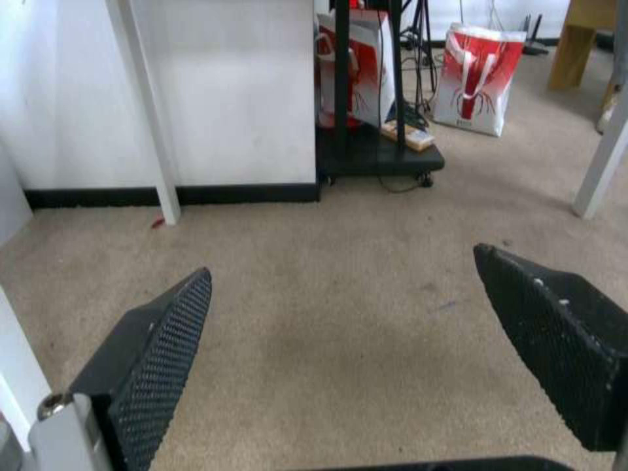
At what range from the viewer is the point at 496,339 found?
2.087 ft

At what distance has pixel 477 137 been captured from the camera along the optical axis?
1.355 m

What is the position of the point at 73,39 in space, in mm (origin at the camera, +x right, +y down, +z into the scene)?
(-620, -383, 781)

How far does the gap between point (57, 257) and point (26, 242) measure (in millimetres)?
132

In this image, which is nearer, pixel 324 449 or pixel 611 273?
pixel 324 449

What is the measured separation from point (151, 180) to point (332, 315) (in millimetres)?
658

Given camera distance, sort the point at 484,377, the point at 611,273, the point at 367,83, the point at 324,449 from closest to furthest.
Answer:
the point at 324,449
the point at 484,377
the point at 611,273
the point at 367,83

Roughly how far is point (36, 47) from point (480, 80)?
1.474m

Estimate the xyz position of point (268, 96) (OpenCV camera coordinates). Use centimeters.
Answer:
(-13.5, -29.5, 85.6)

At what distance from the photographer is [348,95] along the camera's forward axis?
1.103 metres

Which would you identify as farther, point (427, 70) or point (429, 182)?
point (427, 70)

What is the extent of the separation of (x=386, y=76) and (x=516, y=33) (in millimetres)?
647

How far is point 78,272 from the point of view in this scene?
78.0cm

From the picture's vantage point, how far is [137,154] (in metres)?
0.916

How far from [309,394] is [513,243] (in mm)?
649

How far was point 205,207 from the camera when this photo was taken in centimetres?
97.3

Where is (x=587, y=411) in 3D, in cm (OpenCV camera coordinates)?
(6.0, 2.8, 7.1)

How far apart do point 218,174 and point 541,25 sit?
296.3cm

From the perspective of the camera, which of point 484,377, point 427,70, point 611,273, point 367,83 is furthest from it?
point 427,70

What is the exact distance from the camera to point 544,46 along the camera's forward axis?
261.2cm

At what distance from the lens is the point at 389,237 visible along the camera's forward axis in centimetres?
86.8

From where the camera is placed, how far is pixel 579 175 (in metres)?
1.121

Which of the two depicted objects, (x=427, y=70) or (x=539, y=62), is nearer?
(x=427, y=70)
